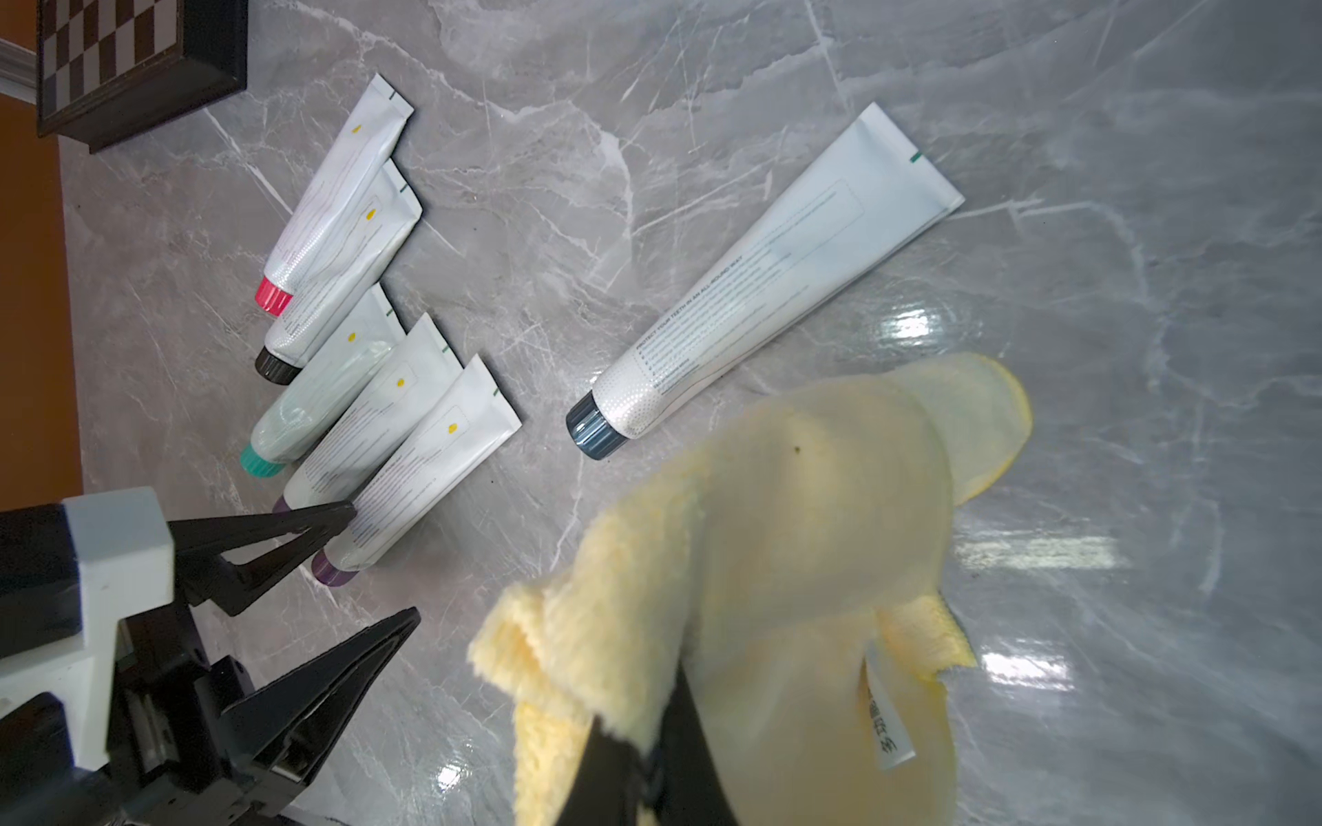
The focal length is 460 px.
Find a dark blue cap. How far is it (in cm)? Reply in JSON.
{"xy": [594, 434], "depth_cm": 21.7}
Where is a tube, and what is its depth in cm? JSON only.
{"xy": [869, 193], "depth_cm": 17.9}
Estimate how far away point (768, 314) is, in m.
0.196
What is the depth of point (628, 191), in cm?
22.6
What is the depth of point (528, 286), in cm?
25.3
